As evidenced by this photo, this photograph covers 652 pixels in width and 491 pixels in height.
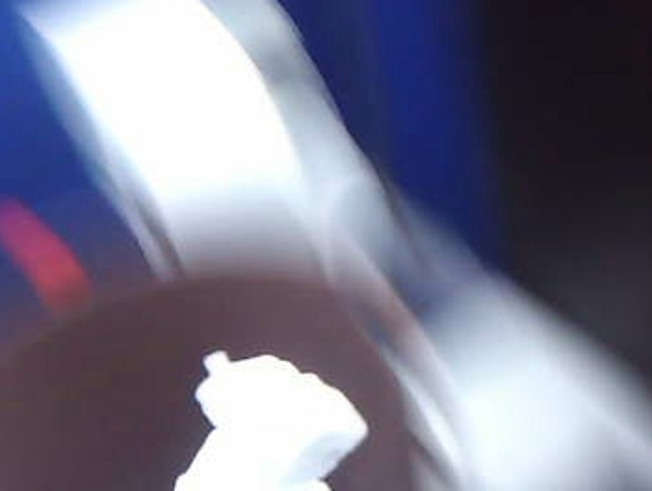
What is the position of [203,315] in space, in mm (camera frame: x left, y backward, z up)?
(51, -350, -29)

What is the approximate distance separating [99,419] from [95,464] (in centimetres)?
1.9

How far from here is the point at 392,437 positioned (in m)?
0.337

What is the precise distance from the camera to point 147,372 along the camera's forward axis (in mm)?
355

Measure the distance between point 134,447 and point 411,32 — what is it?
466mm

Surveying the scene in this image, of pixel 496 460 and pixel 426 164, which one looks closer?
pixel 496 460

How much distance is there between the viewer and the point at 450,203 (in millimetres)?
745

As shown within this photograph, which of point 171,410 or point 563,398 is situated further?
point 563,398

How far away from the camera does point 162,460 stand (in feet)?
1.207

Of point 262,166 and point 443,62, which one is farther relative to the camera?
point 443,62

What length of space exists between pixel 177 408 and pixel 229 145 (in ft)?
0.742

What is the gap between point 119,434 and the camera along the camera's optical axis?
0.357 metres

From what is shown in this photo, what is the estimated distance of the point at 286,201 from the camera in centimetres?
55.5

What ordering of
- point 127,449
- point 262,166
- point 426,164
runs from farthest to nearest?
1. point 426,164
2. point 262,166
3. point 127,449

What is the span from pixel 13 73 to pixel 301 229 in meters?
0.267

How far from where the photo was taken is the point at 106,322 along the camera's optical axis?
340mm

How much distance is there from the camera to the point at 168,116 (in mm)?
551

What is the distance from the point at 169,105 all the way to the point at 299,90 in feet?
0.287

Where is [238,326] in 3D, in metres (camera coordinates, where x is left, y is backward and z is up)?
(0.037, -0.351, -0.034)

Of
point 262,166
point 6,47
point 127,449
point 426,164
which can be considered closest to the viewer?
point 127,449

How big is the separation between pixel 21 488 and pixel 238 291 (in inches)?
4.56

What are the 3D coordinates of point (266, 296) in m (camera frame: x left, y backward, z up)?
(0.024, -0.344, -0.021)

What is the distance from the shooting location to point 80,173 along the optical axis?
2.312 feet
